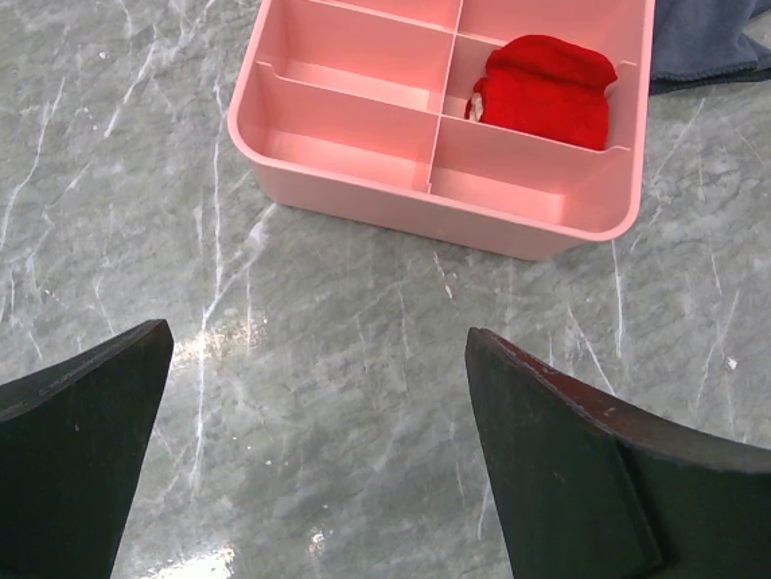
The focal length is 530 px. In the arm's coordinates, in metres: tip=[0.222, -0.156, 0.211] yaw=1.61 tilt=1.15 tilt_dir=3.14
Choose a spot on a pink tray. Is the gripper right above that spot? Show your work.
Pink tray: pixel (374, 41)
Going straight down, the gripper lands at: (300, 383)
Gap right in the image ≈ 0.041 m
Gap up in the image ≈ 0.224 m
Image right, in the arm's axes = (cos(yaw), sin(yaw)) = (cos(1.61), sin(1.61)) = (-0.039, 0.999)
Image up, in the arm's axes = (-sin(yaw), cos(yaw)) = (-0.999, -0.039)
Move = gap right × image right + gap up × image up = 0.041 × (-0.039, 0.999) + 0.224 × (-0.999, -0.039) = (-0.225, 0.032) m
Goal = tip + move = (0.222, -0.156) + (-0.225, 0.032) = (-0.003, -0.124) m
Length of the move = √((-0.225)² + 0.032²) = 0.227 m
Lined up (within 0.02 m)? 0.227 ≥ 0.02, so no
